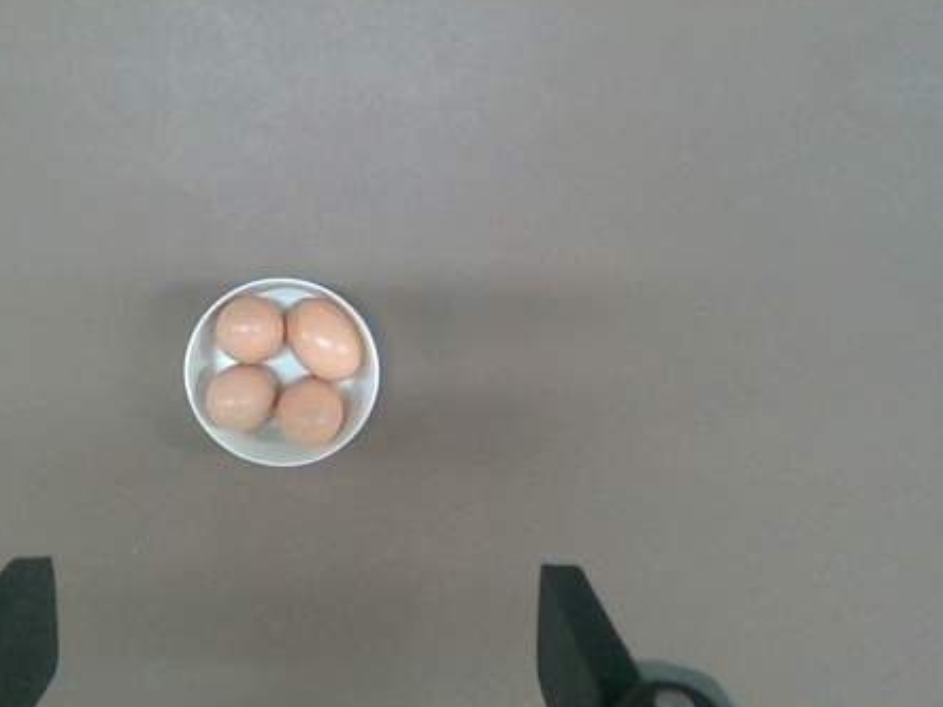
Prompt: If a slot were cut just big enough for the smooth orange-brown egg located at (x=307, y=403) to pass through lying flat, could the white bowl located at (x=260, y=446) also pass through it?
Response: No

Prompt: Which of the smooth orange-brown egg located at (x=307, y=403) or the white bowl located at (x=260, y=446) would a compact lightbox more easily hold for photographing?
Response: The smooth orange-brown egg

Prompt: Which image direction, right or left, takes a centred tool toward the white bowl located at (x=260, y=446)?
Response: Left

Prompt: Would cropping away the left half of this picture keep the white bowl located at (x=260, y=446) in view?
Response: No

